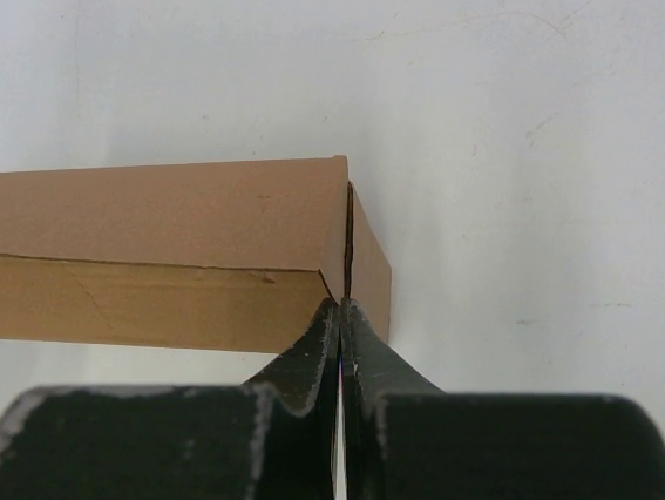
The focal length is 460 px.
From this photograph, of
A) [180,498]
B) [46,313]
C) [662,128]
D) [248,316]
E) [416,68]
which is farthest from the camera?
[416,68]

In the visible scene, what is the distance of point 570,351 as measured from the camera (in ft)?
0.976

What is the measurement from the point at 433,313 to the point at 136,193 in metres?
0.213

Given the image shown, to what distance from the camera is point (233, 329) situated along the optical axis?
0.581 ft

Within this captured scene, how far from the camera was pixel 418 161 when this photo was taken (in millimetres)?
346

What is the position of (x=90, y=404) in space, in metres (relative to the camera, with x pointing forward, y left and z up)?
(0.034, 0.018, -0.011)

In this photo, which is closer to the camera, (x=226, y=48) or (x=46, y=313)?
(x=46, y=313)

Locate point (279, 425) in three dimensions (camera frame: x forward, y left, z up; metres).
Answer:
(0.039, 0.005, -0.015)

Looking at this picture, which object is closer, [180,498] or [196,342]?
[180,498]

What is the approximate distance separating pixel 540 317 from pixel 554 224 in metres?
0.065

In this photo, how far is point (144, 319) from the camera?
186 millimetres

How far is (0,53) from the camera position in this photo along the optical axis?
471 mm

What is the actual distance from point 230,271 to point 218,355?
0.716ft

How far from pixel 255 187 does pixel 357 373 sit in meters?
0.114

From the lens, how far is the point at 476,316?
316 millimetres

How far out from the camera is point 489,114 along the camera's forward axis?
1.112 ft

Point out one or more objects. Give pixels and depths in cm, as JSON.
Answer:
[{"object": "box", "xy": [163, 225], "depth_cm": 17.5}]

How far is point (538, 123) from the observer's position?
32.9 cm
